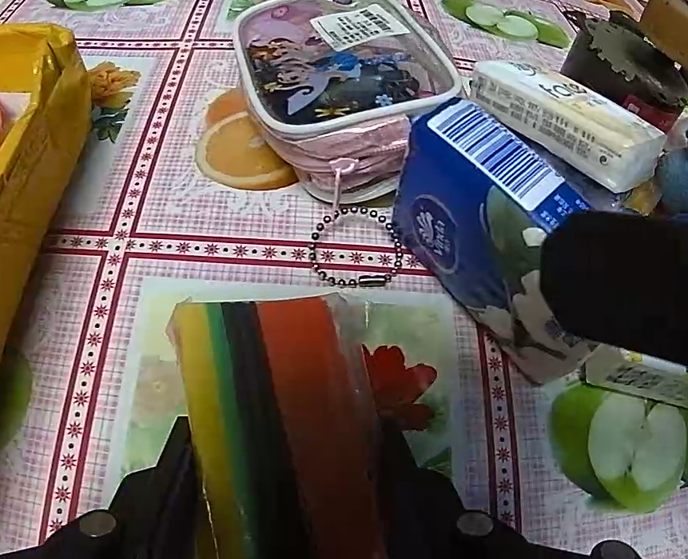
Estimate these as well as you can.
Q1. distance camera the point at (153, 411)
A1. 4.9 in.

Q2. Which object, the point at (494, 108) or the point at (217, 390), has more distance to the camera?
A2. The point at (494, 108).

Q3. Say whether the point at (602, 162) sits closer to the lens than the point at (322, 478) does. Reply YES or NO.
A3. NO.

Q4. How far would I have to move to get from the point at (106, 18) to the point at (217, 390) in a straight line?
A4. 9.0 in.

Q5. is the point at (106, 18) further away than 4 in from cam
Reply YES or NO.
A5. YES.

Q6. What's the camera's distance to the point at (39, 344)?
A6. 5.0 in.

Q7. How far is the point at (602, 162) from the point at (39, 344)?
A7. 7.1 in.

